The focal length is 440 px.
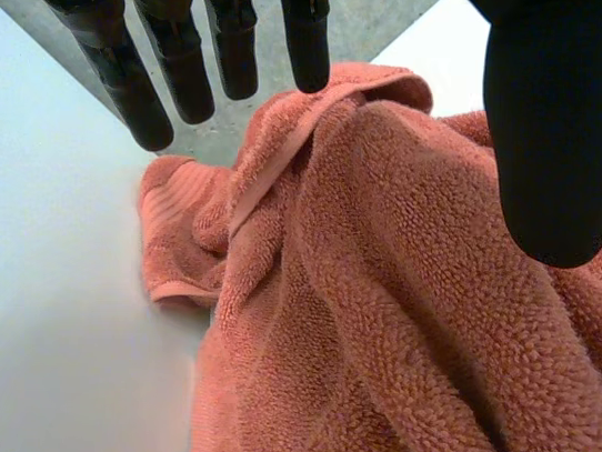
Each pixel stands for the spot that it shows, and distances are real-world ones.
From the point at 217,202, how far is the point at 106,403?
0.183 m

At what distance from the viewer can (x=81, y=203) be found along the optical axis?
286 mm

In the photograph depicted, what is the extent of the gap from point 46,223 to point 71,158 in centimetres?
9.7

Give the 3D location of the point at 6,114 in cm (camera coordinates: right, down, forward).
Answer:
(-19.4, -7.3, 28.8)

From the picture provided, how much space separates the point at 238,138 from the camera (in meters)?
0.521

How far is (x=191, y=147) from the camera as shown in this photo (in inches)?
20.31

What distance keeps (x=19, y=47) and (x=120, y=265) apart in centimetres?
25.9

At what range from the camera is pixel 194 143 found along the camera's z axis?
1.689 feet

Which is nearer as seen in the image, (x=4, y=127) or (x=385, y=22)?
(x=4, y=127)

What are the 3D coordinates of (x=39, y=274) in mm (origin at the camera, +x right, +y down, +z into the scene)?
(-125, 23, 210)

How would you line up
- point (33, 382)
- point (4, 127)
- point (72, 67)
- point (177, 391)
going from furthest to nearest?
point (72, 67) → point (4, 127) → point (177, 391) → point (33, 382)

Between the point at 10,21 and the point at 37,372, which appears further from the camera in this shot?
the point at 10,21

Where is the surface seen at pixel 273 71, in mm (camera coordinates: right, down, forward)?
(-31, -177, 498)

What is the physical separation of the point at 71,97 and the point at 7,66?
67mm

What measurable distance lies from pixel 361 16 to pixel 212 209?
30.7cm

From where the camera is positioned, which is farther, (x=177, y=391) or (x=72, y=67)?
(x=72, y=67)

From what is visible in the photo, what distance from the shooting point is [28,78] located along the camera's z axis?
0.357 meters

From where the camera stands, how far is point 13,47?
14.91 inches

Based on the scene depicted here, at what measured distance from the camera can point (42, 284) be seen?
8.19 inches

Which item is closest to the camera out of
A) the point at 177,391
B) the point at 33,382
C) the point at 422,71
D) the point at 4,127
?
the point at 33,382

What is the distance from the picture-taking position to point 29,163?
0.270m

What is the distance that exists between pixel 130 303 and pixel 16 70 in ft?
0.767

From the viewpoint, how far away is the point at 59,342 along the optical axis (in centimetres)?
19.1
